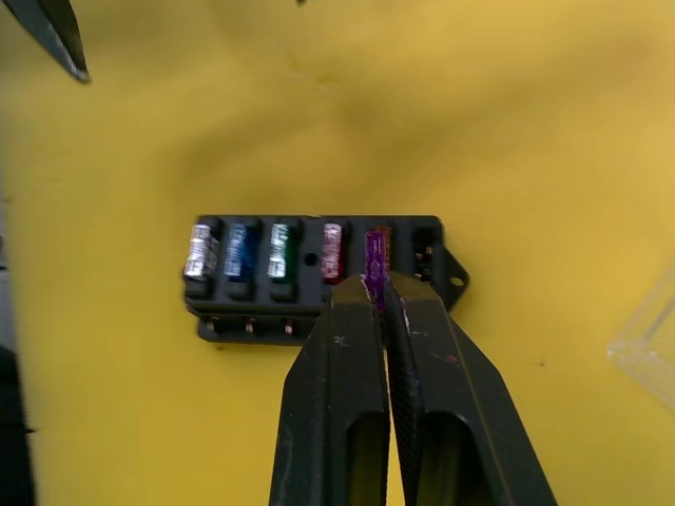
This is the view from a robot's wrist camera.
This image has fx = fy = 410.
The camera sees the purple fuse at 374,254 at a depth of 0.107 m.
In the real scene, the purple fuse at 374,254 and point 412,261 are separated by 0.038 m, point to point.
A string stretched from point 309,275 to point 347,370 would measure 0.078 m.
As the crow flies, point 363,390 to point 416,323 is 0.017 m.
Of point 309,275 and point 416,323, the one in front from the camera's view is point 416,323.
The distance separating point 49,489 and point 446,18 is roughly 0.269 m.
